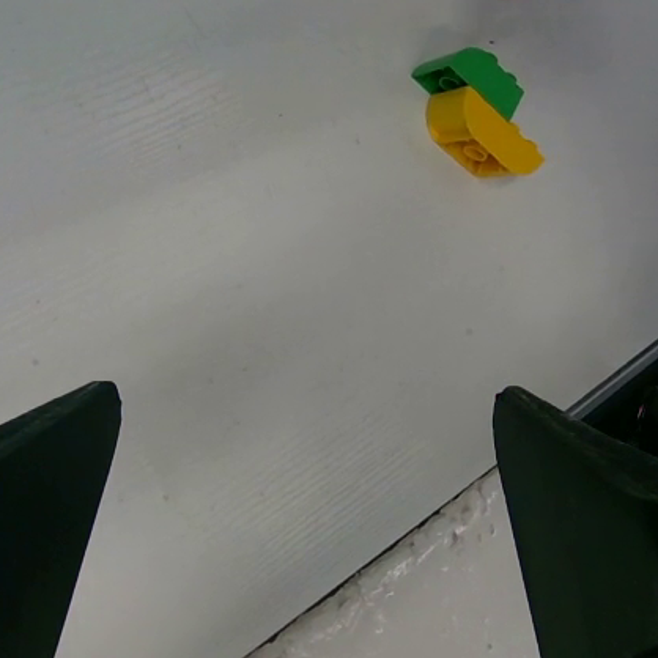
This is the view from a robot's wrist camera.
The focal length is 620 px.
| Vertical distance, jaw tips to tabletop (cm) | 14.7 |
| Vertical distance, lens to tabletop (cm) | 27.7 |
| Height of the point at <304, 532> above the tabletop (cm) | 0.0 |
